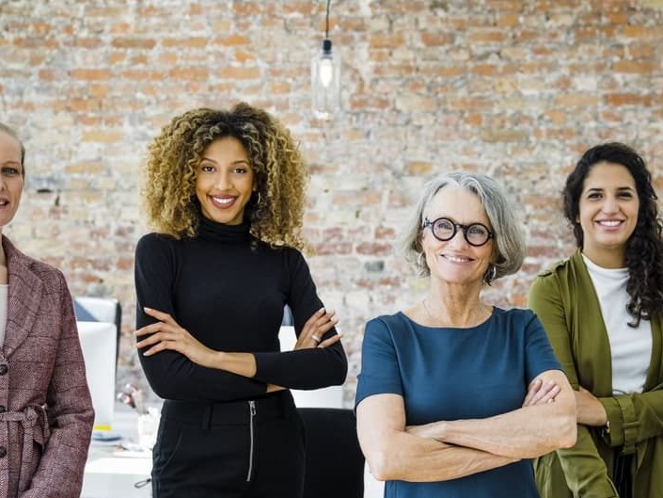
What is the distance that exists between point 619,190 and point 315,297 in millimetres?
924

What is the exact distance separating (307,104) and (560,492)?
319 cm

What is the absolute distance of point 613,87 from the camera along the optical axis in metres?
4.95

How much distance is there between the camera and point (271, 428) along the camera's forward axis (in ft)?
8.30

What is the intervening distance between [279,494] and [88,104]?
349cm

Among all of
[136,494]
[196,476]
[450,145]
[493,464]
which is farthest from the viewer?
[450,145]

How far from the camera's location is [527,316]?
223 cm

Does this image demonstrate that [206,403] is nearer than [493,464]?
No

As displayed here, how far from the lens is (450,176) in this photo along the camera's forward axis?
7.40 ft

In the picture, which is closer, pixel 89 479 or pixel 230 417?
pixel 230 417

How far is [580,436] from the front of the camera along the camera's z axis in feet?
7.91

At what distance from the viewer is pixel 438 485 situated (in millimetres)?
2067

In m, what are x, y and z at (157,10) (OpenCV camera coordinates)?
(-0.96, -1.32, 5.40)

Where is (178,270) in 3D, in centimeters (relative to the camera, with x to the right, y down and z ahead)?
(-40, 6, 258)

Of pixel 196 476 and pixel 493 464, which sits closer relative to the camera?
pixel 493 464

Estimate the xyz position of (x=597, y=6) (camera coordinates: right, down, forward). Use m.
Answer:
(1.41, -1.29, 4.97)

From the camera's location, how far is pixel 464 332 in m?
2.17

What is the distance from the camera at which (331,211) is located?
524 centimetres

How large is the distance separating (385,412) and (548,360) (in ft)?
1.33

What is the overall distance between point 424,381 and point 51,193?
3889 mm

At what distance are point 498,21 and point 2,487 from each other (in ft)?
12.0

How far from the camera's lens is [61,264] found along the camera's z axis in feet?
18.1

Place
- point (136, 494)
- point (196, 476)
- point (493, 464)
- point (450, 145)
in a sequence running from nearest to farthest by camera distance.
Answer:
point (493, 464)
point (196, 476)
point (136, 494)
point (450, 145)
